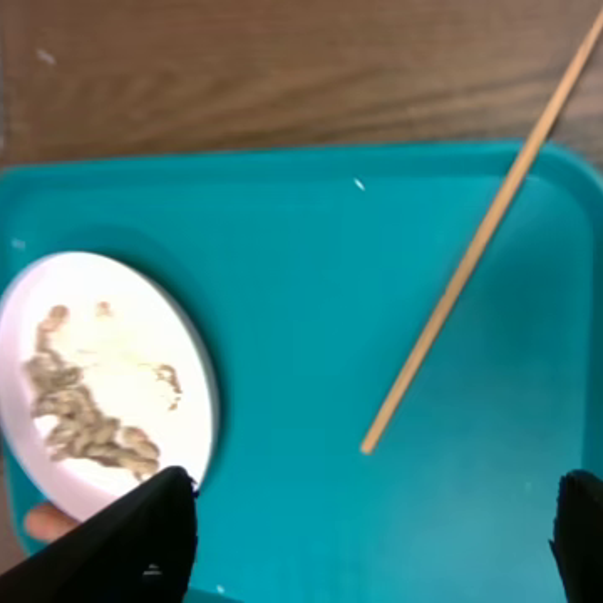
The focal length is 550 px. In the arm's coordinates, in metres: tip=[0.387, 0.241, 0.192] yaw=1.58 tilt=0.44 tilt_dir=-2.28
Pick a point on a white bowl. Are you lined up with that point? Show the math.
White bowl: pixel (74, 282)
Going straight down, the gripper lands at: (500, 317)
Gap right in the image ≈ -0.276 m
Gap up in the image ≈ 0.006 m
Image right, in the arm's axes = (cos(yaw), sin(yaw)) = (cos(1.58), sin(1.58)) = (-0.009, 1.000)
Image up, in the arm's axes = (-sin(yaw), cos(yaw)) = (-1.000, -0.009)
Move = gap right × image right + gap up × image up = -0.276 × (-0.009, 1.000) + 0.006 × (-1.000, -0.009) = (-0.004, -0.276) m
Target = tip + move = (0.387, 0.241) + (-0.004, -0.276) = (0.383, -0.035) m
Distance to move = √((-0.004)² + (-0.276)²) = 0.276 m
Lined up (within 0.02 m)? 0.276 ≥ 0.02, so no
